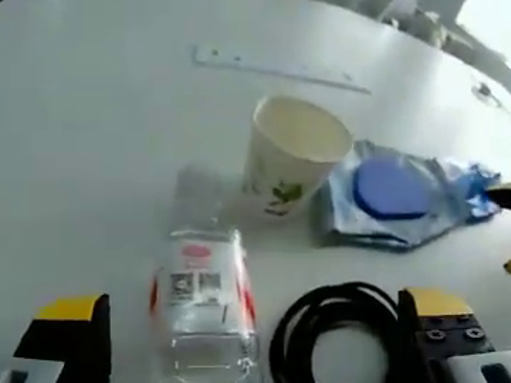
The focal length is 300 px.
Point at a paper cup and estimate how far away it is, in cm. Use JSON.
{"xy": [298, 141], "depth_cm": 22.9}
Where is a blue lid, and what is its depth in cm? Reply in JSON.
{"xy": [391, 190], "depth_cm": 28.4}
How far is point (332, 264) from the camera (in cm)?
22.3
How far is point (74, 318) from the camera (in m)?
0.078
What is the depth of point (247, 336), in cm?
12.8
